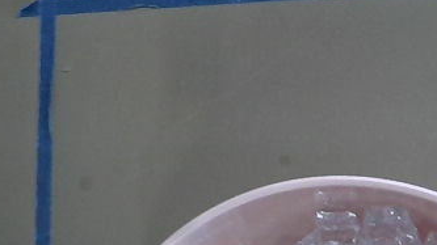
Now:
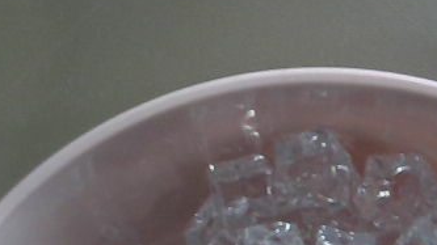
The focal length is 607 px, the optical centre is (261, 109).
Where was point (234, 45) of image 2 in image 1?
[350, 122]
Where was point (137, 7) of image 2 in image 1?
[285, 80]
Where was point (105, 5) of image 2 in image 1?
[263, 74]
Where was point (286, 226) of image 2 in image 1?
out of view
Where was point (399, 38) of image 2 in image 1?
out of view
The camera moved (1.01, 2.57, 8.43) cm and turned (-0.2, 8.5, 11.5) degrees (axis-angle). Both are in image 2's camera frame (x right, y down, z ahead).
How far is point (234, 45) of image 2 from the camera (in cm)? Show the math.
In image 1: (350, 122)
Lens distortion: small
Corrected for the turn = (350, 122) rotated by (0.2, -8.5, -11.5) degrees = (260, 111)
Disparity in y = 111 - 45 = 66 px
Pixels from centre = 111 - 109 = 2 px
Depth = (focal length * move down - pixels from centre * move ahead) / disparity = (607 * 2.57 - 2 * 8.43) / 66 = (1559.99 - 16.86) / 66 = 1543.13 / 66 = 23.4 cm
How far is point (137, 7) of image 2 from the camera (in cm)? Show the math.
In image 1: (285, 80)
Lens distortion: small
Corrected for the turn = (285, 80) rotated by (0.2, -8.5, -11.5) degrees = (189, 83)
Disparity in y = 83 - 7 = 76 px
Pixels from centre = 83 - 109 = -26 px
Depth = (focal length * move down - pixels from centre * move ahead) / disparity = (607 * 2.57 - (-26) * 8.43) / 76 = (1559.99 - (-219.18)) / 76 = 1779.17 / 76 = 23.4 cm
